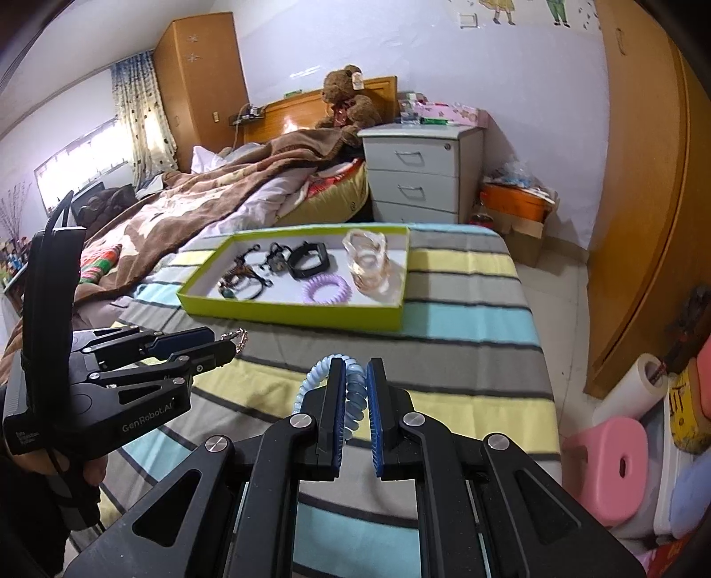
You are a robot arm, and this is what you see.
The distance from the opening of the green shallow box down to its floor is 31 millimetres.
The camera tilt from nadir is 52 degrees.
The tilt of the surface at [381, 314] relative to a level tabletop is 89 degrees.
